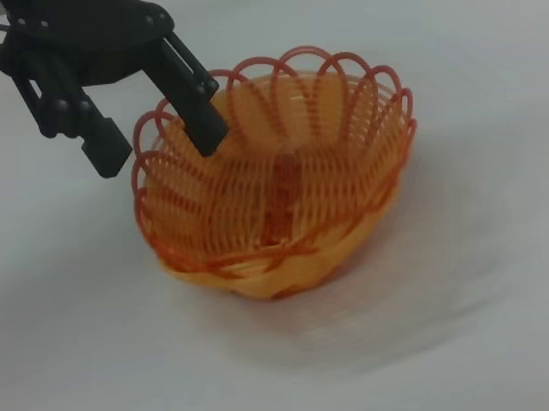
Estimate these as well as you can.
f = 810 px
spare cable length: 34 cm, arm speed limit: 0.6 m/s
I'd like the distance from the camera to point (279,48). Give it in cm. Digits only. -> 59.9
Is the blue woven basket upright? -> The woven basket is orange, not blue, and it's sitting upright with its opening facing up.
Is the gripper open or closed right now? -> Open
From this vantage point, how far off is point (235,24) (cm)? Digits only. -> 65.1
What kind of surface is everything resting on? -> A plain white surface
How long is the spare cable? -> The spare cable is 34 cm long.
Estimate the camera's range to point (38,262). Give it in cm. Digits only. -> 41.9
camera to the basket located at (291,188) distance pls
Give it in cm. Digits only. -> 40.8
